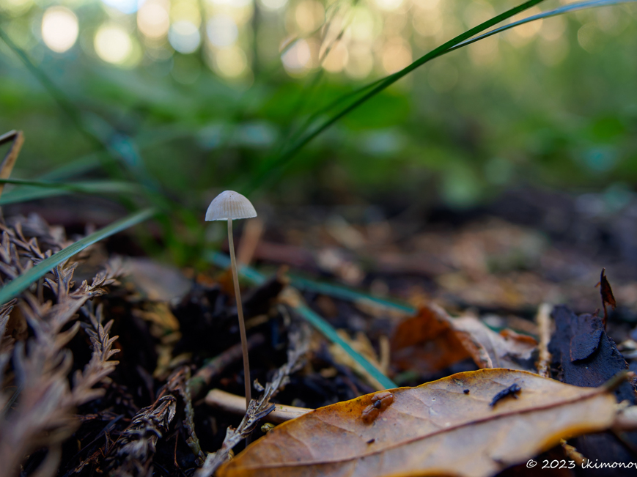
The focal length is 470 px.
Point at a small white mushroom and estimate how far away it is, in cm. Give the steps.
Location: (228, 213)
Edges: (228, 190), (248, 407)
Apparent size = √((248 − 228)² + (407 − 190)²) = 218 px
Actual size ≈ 4.2 cm
Distance from the camera = focal length × actual size / apparent size = 470 × 4.2 / 218 = 9.1 cm
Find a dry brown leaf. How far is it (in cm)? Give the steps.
Location: (456, 343)
Edges: (393, 338), (533, 350)
Apparent size = √((533 − 393)² + (350 − 338)²) = 141 px
Actual size ≈ 3.5 cm
Distance from the camera = focal length × actual size / apparent size = 470 × 3.5 / 141 = 11.7 cm
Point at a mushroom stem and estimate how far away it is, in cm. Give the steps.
Location: (239, 315)
Edges: (229, 219), (247, 408)
Apparent size = √((247 − 229)² + (408 − 219)²) = 190 px
Actual size ≈ 3.6 cm
Distance from the camera = focal length × actual size / apparent size = 470 × 3.6 / 190 = 8.9 cm
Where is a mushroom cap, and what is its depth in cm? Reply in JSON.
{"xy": [229, 206], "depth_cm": 9.0}
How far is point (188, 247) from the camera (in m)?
0.165
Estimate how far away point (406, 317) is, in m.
0.131
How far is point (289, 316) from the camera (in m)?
0.128
